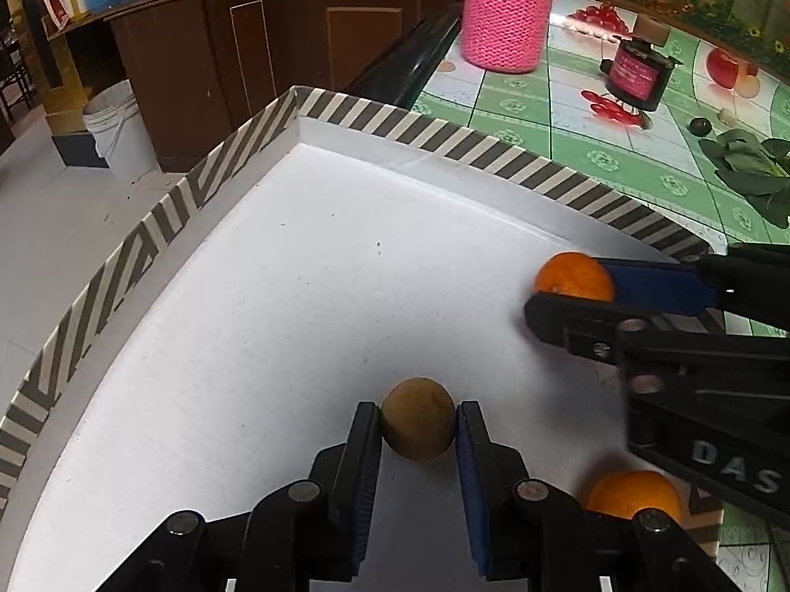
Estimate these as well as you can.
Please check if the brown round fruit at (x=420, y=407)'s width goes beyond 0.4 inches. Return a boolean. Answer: True
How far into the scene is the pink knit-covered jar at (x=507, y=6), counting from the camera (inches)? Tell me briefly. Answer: Maybe 10.2 inches.
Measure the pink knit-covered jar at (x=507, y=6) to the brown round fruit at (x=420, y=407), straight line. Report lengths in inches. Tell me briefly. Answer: roughly 12.6 inches
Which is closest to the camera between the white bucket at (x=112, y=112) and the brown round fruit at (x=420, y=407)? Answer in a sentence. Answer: The brown round fruit is closer to the camera.
